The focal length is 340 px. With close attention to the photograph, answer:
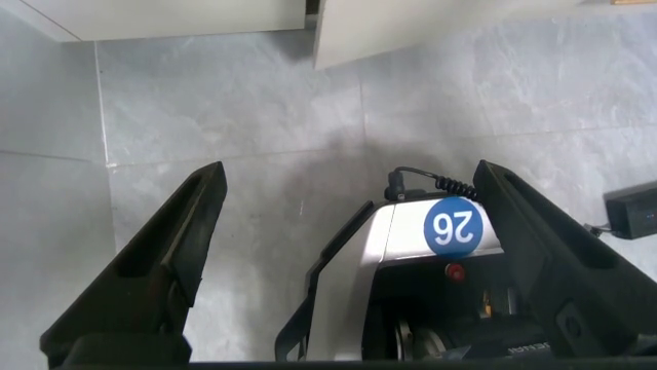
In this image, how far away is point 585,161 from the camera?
2.637ft

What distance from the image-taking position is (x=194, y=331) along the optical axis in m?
0.73

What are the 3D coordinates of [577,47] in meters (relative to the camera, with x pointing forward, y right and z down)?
(0.810, 0.620, -0.343)

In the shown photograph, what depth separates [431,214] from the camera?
0.52 meters

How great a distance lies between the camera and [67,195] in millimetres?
602

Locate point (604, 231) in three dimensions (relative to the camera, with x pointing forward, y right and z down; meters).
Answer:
(0.791, 0.670, 0.104)

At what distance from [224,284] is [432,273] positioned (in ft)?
1.49

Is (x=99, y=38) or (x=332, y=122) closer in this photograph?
(x=99, y=38)

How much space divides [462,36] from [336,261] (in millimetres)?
622

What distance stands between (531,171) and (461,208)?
0.40 meters

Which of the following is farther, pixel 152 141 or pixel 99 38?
pixel 152 141

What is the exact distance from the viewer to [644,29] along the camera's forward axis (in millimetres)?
827

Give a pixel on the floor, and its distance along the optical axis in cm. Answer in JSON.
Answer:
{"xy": [308, 123], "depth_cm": 76.2}

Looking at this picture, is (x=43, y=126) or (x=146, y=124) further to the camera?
(x=146, y=124)

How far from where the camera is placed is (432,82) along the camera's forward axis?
0.79 meters

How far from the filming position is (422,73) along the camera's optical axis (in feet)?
2.57

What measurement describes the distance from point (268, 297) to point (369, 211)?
354 millimetres

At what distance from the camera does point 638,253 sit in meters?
0.80
